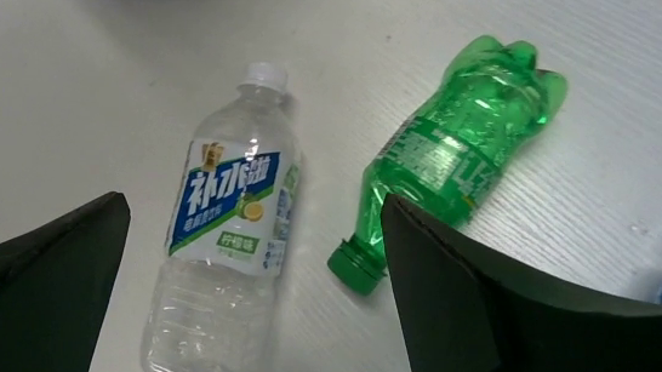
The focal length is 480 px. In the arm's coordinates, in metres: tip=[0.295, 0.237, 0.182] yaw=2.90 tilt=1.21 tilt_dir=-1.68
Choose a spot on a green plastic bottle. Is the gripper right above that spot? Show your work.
Green plastic bottle: at (448, 156)
Going straight down, the gripper lands at: (337, 247)
Offset right in the image ~ 0.063 m
Offset up in the image ~ 0.042 m
Image right, in the arm's axes = (cos(yaw), sin(yaw)) = (cos(2.90), sin(2.90)) = (-0.971, 0.239)
Image up, in the arm's axes = (-sin(yaw), cos(yaw)) = (-0.239, -0.971)
Move = offset right * image right + offset up * image up = 0.063 * (-0.971, 0.239) + 0.042 * (-0.239, -0.971) = (-0.071, -0.026) m
New position = tip + move = (0.295, 0.237) + (-0.071, -0.026) = (0.224, 0.211) m
Length of the move = sqrt((-0.071)**2 + (-0.026)**2) = 0.076 m
Lined up (within 0.02 m)? 0.076 >= 0.02, so no
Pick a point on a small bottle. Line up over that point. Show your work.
Small bottle: at (229, 230)
Going straight down, the gripper lands at: (337, 247)
Offset right in the image ~ -0.055 m
Offset up in the image ~ 0.008 m
Image right, in the arm's axes = (cos(yaw), sin(yaw)) = (cos(2.90), sin(2.90)) = (-0.971, 0.239)
Image up, in the arm's axes = (-sin(yaw), cos(yaw)) = (-0.239, -0.971)
Move = offset right * image right + offset up * image up = -0.055 * (-0.971, 0.239) + 0.008 * (-0.239, -0.971) = (0.051, -0.021) m
New position = tip + move = (0.295, 0.237) + (0.051, -0.021) = (0.346, 0.216) m
Length of the move = sqrt(0.051**2 + (-0.021)**2) = 0.055 m
Lined up to begin with (within 0.02 m)? 0.055 >= 0.02, so no
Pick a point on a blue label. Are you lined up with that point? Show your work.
Blue label: at (213, 194)
Going straight down, the gripper lands at: (337, 247)
Offset right in the image ~ -0.065 m
Offset up in the image ~ 0.028 m
Image right, in the arm's axes = (cos(yaw), sin(yaw)) = (cos(2.90), sin(2.90)) = (-0.971, 0.239)
Image up, in the arm's axes = (-sin(yaw), cos(yaw)) = (-0.239, -0.971)
Move = offset right * image right + offset up * image up = -0.065 * (-0.971, 0.239) + 0.028 * (-0.239, -0.971) = (0.056, -0.043) m
New position = tip + move = (0.295, 0.237) + (0.056, -0.043) = (0.351, 0.194) m
Length of the move = sqrt(0.056**2 + (-0.043)**2) = 0.071 m
Lined up (within 0.02 m)? 0.071 >= 0.02, so no
